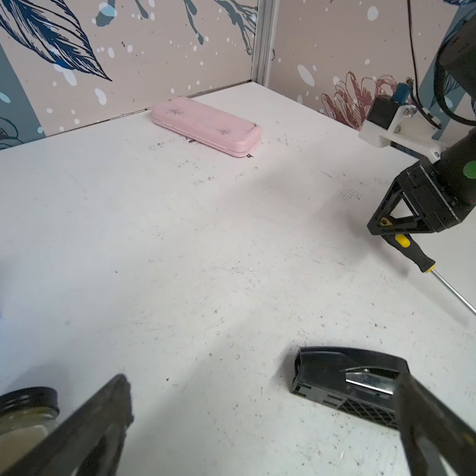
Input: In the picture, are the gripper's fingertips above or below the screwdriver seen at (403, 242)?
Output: below
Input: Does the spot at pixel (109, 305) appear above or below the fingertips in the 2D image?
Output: above
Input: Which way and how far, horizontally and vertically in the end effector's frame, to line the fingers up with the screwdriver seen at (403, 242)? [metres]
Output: right 0.173 m; down 0.064 m
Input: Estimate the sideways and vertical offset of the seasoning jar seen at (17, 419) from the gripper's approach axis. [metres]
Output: left 0.149 m; down 0.083 m
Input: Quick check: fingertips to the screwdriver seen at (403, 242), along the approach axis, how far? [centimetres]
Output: 21.5 cm
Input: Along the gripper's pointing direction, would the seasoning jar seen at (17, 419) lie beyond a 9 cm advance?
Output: no
